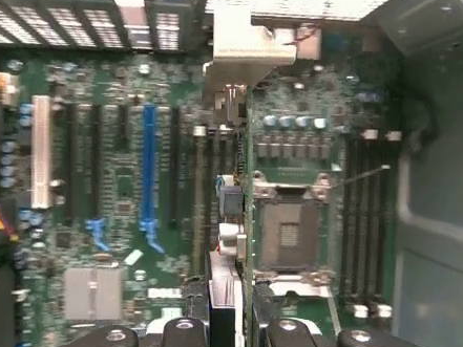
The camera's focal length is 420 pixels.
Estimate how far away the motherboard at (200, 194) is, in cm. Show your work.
Actual size ≈ 30.2 cm
Edges: (18, 205), (389, 184)
Size in the image = √((389 - 18)² + (205 - 184)²) = 372 px
Depth = focal length × actual size / size in the image = 420 × 30.2 / 372 = 34.1 cm
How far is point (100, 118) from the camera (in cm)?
32.5
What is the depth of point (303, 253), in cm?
34.0
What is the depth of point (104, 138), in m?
0.326
